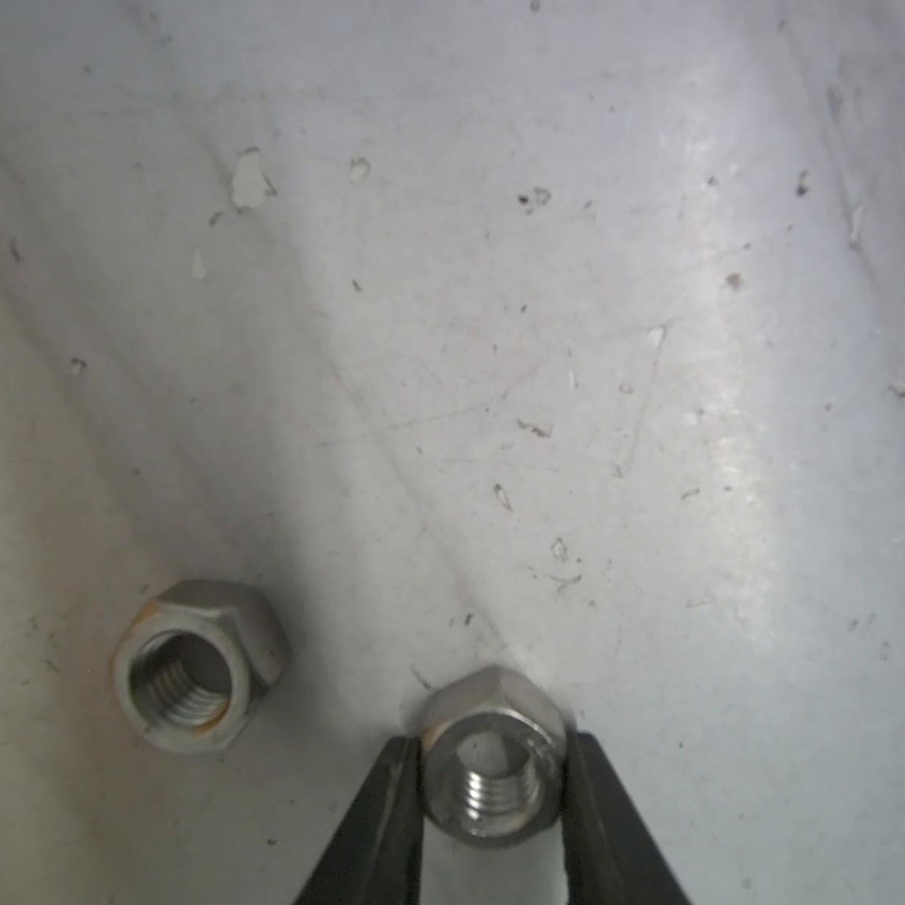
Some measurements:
How wide is the silver nut near x=490, y=727, for grasping purposes (millimetres)?
23
